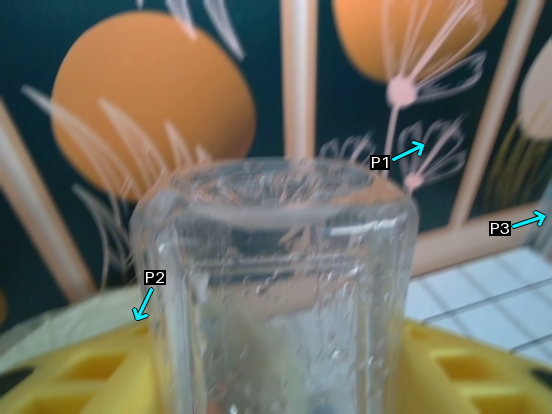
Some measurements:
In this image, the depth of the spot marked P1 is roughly 22.0 inches.
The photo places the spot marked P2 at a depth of 13.8 inches.
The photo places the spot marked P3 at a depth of 30.3 inches.
